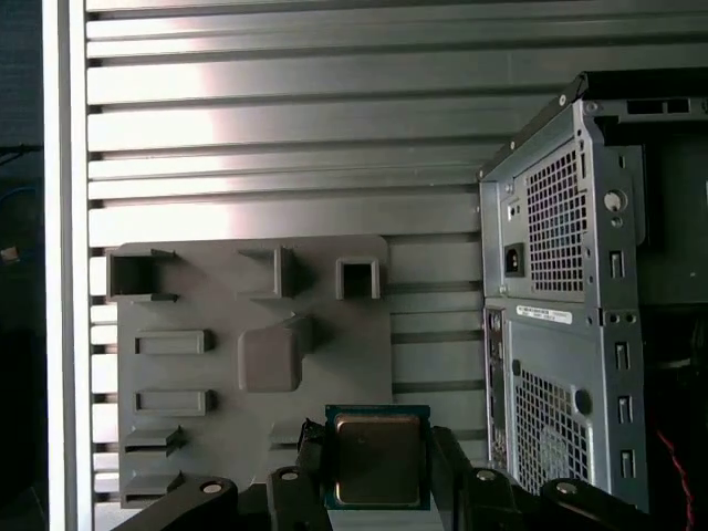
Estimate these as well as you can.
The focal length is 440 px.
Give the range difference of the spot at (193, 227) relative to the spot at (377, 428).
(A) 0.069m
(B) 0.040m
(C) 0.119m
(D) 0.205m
D
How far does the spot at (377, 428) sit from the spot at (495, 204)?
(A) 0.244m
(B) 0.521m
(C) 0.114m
A
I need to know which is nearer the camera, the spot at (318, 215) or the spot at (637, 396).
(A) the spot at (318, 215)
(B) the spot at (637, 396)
B
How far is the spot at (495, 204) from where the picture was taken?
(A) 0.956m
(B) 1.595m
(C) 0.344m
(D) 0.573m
C
